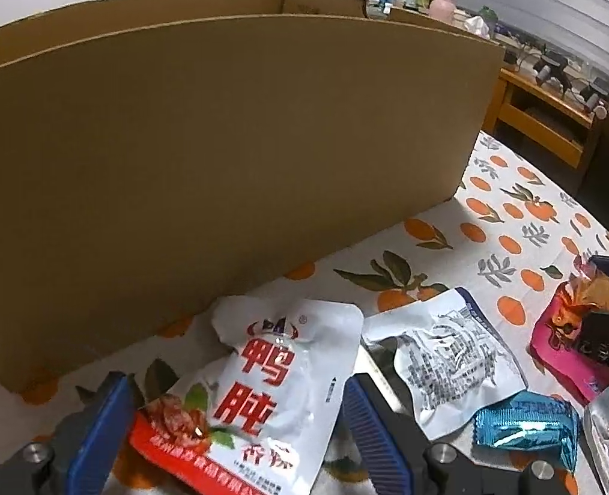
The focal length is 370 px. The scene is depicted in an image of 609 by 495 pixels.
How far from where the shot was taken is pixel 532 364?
0.162m

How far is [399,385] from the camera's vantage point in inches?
5.12

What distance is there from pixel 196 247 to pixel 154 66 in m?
0.069

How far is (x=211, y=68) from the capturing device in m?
0.088

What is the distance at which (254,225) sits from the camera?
0.468ft

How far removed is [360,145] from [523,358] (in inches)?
5.37

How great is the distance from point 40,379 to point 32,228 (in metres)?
0.078

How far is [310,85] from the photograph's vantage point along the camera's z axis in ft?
0.371

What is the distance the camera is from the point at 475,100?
194mm

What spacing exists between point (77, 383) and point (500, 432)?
177 mm

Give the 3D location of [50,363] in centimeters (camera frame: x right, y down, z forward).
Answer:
(-9.8, 4.4, 11.4)

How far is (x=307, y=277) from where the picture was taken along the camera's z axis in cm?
18.5

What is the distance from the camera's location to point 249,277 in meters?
0.164

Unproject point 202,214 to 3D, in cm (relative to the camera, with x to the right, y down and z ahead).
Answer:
(-3.4, -1.2, 12.1)

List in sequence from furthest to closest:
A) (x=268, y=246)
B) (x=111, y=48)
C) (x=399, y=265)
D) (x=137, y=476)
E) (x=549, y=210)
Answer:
(x=549, y=210)
(x=399, y=265)
(x=268, y=246)
(x=137, y=476)
(x=111, y=48)

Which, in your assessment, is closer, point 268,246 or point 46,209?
point 46,209

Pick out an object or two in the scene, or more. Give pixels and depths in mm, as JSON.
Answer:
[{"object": "small shiny blue wrapper", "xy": [525, 427], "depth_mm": 121}, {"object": "cardboard box", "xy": [171, 172], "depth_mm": 102}, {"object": "white-and-red pouch", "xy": [260, 412], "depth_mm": 118}]

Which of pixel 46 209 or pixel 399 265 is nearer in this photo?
pixel 46 209
